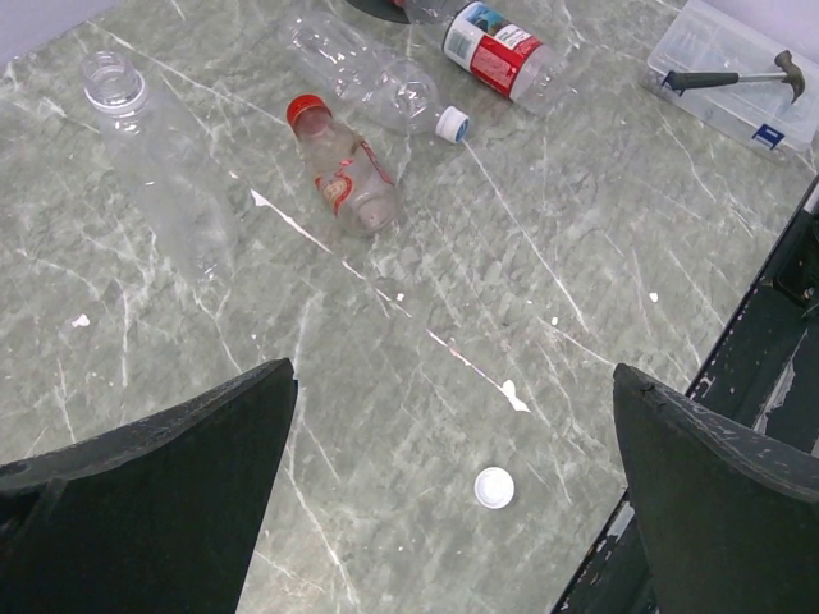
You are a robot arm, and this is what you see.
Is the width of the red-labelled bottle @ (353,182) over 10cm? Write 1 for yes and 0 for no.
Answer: 0
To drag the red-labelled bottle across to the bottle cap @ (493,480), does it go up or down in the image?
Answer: down
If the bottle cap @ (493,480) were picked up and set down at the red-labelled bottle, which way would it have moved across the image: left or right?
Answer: left
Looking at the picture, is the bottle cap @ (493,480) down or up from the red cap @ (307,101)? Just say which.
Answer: down
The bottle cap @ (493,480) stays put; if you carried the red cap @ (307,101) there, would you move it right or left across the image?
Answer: right
